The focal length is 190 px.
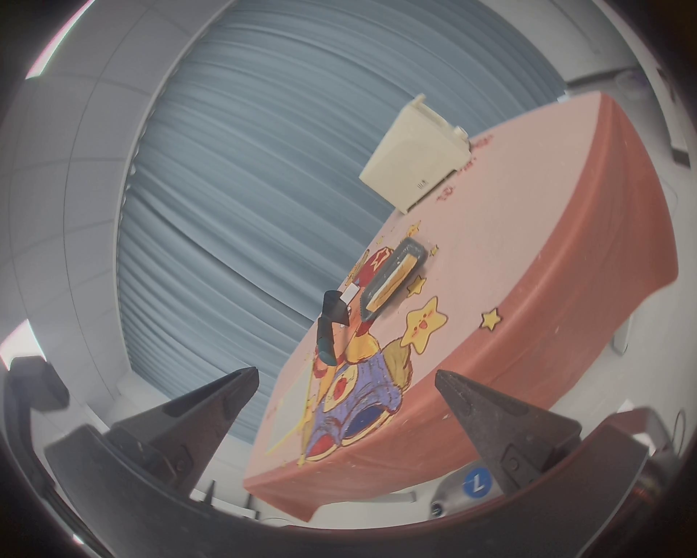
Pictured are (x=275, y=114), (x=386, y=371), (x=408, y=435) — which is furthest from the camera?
(x=275, y=114)

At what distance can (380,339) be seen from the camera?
0.25 m

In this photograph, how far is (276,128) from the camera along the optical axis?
90.5 cm

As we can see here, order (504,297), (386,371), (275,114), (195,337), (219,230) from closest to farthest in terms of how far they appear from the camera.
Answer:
(504,297) → (386,371) → (275,114) → (219,230) → (195,337)

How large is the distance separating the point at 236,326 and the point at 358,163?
1518 mm

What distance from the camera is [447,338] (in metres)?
0.15

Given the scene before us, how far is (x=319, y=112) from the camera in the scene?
2.885 ft

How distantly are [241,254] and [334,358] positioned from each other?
1198 millimetres

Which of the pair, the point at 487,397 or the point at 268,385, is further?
the point at 268,385

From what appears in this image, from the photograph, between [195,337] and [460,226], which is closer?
[460,226]

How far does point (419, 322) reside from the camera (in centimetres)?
20.3

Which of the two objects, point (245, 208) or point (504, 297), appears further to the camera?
point (245, 208)

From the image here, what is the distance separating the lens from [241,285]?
1.26 m

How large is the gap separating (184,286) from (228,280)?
490mm

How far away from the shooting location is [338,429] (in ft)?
0.67

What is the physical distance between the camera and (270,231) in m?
1.13

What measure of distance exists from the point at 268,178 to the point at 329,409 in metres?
1.20

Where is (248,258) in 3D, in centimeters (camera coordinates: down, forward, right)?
(-14.0, 119.8, -68.7)

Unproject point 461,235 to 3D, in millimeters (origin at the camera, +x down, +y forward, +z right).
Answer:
(-56, 217, 144)

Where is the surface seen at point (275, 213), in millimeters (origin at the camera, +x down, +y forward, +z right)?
(-403, 1091, -455)

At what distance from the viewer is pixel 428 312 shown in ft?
0.65

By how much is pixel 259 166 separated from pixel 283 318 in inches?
41.18

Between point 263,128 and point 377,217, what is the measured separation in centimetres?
90.2
